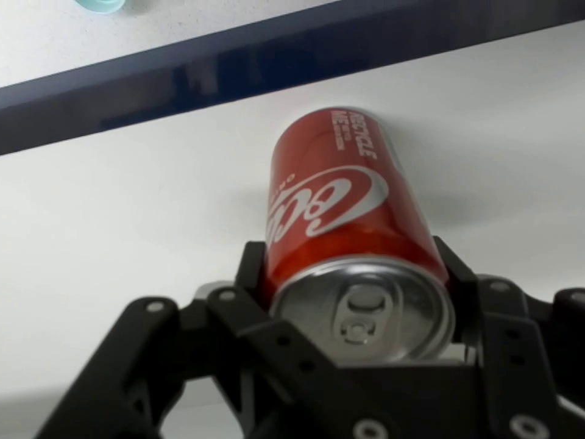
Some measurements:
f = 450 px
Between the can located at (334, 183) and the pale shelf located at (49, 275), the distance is 195 mm.
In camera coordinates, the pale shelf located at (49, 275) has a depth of 256 mm.
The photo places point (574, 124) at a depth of 220 mm.
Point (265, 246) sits 157 mm from the camera.
